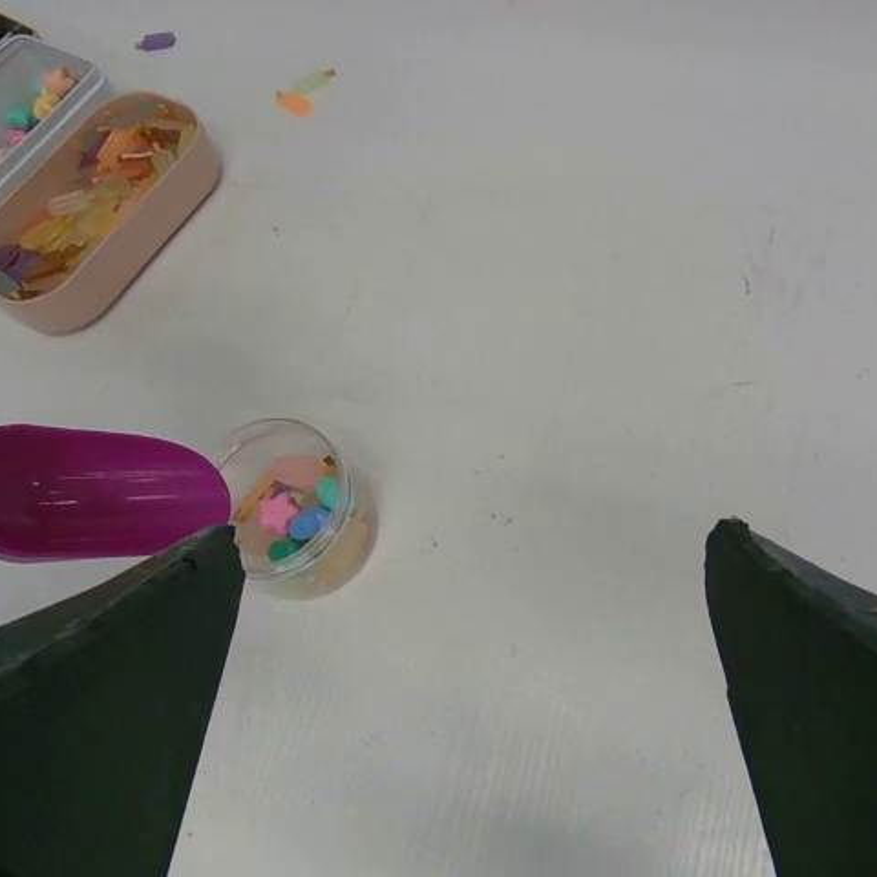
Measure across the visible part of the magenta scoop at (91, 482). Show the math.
True span ≈ 5.7 cm
Endpoints: (91, 432), (91, 558)
Apparent span = 558 − 432 = 126 px
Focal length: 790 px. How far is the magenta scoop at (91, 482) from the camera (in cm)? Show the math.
Distance = focal length × true span / apparent span = 790 × 5.7 / 126 = 35.7 cm
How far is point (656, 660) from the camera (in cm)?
38.7
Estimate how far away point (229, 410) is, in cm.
49.3
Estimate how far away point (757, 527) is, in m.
0.409
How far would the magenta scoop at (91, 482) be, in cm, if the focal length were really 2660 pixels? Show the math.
Distance = focal length × true span / apparent span = 2660 × 5.7 / 126 = 120.3 cm
